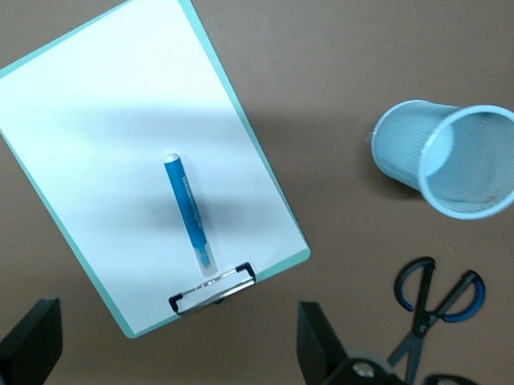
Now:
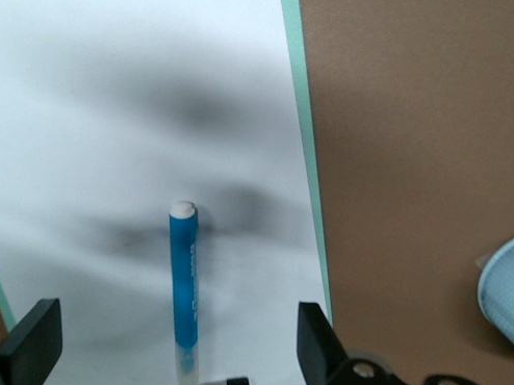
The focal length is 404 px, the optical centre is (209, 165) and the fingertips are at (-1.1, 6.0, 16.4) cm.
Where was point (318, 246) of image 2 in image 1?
[262, 160]
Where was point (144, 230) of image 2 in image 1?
[153, 179]
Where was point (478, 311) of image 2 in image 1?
[377, 171]
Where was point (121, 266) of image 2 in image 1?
[146, 207]
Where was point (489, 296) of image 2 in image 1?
[379, 157]
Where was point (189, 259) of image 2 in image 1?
[183, 187]
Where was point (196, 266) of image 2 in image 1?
[191, 192]
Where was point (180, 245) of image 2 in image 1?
[175, 179]
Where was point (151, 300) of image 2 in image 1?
[171, 225]
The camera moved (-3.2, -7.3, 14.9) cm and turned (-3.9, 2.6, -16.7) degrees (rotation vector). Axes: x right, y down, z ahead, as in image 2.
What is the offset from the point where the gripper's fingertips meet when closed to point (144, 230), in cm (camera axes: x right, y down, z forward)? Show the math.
Same point in image 1: (153, 179)
Lens distortion: small
Without the rotation = (153, 179) rotated by (3.9, -2.6, 16.7) degrees = (137, 132)
Parallax in y = 132 - 230 = -98 px
Pixels from centre = 132 - 165 = -33 px
Depth = (focal length × move down - pixels from centre × move ahead) / parallax = (404 × (-7.3) - (-33) × 14.9) / (-98) = (-2949.2 - (-491.7)) / (-98) = -2457.5 / (-98) = 25.1 cm
Right of the camera = (x - centre x) × depth / focal length = (144 - 209) × 25.1 / 404 = -4.0 cm
Down from the camera = (y - centre y) × depth / focal length = (230 - 165) × 25.1 / 404 = 4.0 cm
From the fingertips = (right, down, depth) - fingertips = (-4.0, 4.0, 25.1) - (-1.1, 6.0, 16.4) = (-2.9, -2.0, 8.7) cm
Between the fingers? no
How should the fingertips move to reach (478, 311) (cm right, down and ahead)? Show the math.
Same point in image 1: (377, 171)
Lens distortion: small
Without the rotation = (377, 171) rotated by (3.9, -2.6, 16.7) degrees = (351, 188)
Parallax in x = 351 - 478 = -127 px
Pixels from centre = 351 - 209 = 142 px
Depth = (focal length × move right - pixels from centre × move ahead) / parallax = (404 × (-3.2) - 142 × 14.9) / (-127) = (-1292.8 - 2115.8) / (-127) = -3408.6 / (-127) = 26.8 cm
Right of the camera ≈ 18.0 cm
Down from the camera ≈ 9.9 cm
From the fingertips = (right, down, depth) - fingertips = (18.0, 9.9, 26.8) - (-1.1, 6.0, 16.4) = (19.1, 3.9, 10.4) cm
Between the fingers? no
